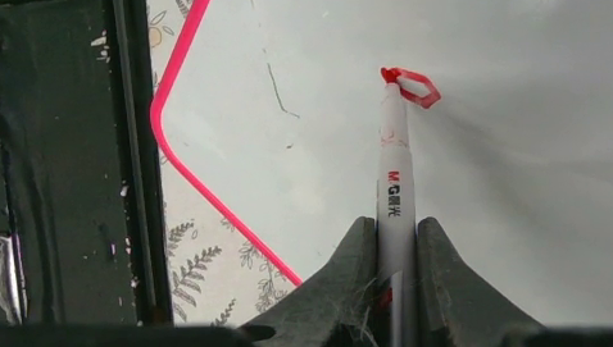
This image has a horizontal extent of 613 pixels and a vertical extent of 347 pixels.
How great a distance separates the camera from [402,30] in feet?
0.544

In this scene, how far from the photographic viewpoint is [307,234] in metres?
0.249

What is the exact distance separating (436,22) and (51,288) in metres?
0.262

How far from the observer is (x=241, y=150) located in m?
0.242

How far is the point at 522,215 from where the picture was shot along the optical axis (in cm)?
17.6

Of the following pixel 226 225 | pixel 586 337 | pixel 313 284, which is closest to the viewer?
pixel 586 337

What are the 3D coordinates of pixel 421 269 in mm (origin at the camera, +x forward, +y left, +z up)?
(108, -23, -19)

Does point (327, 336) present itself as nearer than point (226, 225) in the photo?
Yes

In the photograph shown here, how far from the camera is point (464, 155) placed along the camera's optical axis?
0.177 meters

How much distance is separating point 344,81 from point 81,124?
0.182 meters

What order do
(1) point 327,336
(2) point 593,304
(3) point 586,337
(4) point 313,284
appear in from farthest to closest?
(2) point 593,304 → (4) point 313,284 → (1) point 327,336 → (3) point 586,337

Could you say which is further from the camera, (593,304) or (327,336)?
(593,304)

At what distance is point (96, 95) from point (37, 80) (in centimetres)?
3.2

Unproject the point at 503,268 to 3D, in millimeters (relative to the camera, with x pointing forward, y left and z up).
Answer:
(194, -71, -35)

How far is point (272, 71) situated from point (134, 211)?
147 millimetres

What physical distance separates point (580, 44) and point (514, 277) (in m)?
0.091

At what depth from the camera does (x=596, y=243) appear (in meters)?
0.165

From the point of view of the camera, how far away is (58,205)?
32.1cm

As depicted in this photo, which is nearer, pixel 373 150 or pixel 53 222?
pixel 373 150

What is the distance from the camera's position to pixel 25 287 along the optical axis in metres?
0.325

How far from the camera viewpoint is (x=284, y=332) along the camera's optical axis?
77mm

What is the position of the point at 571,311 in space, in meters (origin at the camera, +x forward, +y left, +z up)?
(0.186, -0.094, -0.050)

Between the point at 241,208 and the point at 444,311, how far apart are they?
0.621 ft
